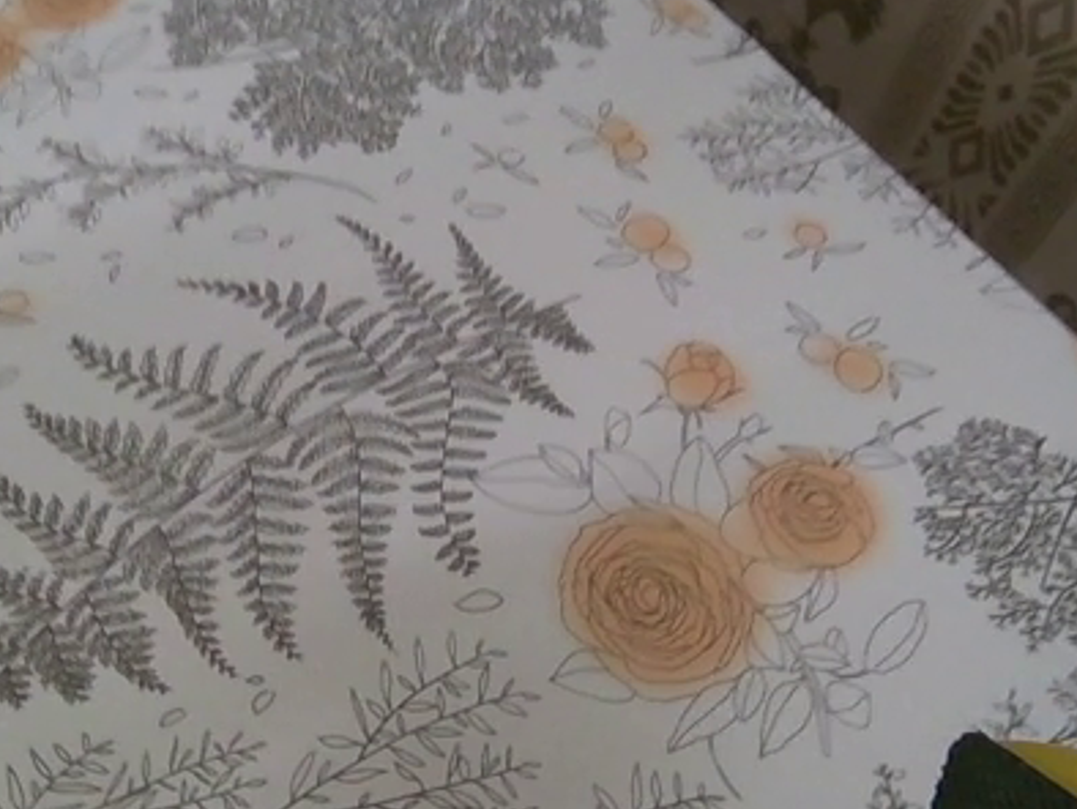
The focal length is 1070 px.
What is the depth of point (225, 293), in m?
0.26
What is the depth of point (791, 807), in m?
0.20
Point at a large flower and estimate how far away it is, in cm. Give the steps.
Pixel: (654, 597)
Endpoints: (626, 513), (690, 693)
Size in pixels = sqrt((690 - 626)^2 + (693 - 513)^2) = 191 px
True size: about 3.9 cm
Distance from the camera = focal length * true size / size in pixels = 1070 * 3.9 / 191 = 21.8 cm
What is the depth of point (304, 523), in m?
0.22
